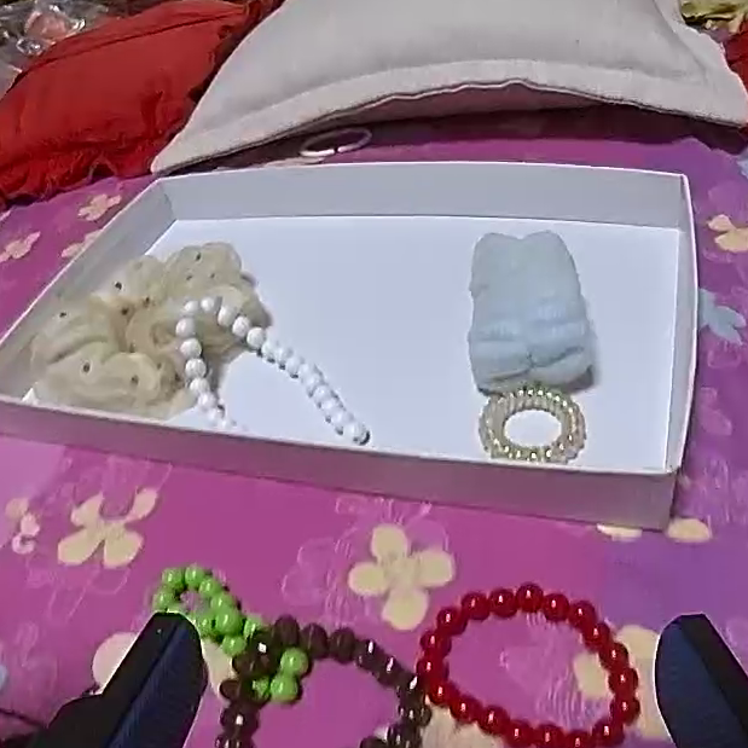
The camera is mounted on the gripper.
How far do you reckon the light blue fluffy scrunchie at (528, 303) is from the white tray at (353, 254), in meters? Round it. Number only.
0.15
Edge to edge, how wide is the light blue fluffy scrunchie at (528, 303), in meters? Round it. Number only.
0.05
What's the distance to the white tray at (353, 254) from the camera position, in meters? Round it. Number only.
0.41
